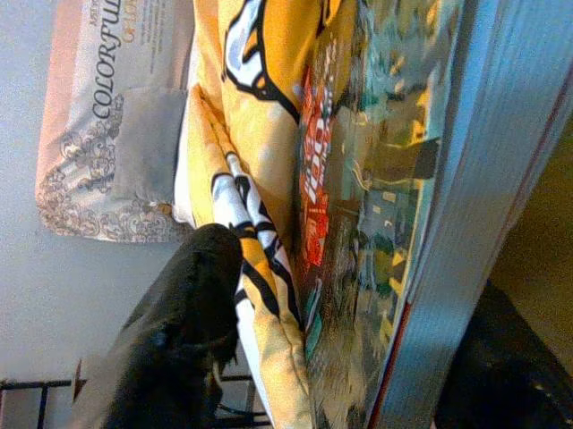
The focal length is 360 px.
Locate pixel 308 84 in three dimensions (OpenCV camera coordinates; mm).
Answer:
(12, -74, 214)

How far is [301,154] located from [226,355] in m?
0.17

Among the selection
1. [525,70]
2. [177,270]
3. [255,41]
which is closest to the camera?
[525,70]

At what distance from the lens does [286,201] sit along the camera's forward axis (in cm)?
23.4

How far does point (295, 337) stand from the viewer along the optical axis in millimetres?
175

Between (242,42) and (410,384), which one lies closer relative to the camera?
(410,384)

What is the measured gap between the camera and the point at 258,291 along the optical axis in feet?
0.64

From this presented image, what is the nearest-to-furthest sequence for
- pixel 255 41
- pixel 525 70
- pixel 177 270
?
pixel 525 70, pixel 177 270, pixel 255 41

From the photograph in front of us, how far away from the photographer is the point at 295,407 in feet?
0.51

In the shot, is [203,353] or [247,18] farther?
[247,18]

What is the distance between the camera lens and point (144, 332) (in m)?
0.06

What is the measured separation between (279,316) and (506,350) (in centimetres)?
13.4

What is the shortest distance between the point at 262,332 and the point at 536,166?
15.0cm

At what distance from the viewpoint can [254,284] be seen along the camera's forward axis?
19.9 centimetres

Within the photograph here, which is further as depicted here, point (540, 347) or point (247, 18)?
point (247, 18)

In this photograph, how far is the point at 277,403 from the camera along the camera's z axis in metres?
0.16

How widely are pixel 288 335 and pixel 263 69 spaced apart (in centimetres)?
15.9

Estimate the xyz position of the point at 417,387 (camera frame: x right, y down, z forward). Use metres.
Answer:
(0.024, 0.033, 0.066)

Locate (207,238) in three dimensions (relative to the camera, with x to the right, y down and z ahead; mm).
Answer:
(-20, 7, 88)

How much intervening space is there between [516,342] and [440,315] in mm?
13

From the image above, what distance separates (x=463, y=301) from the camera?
0.201 feet

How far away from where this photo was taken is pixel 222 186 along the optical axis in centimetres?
24.0
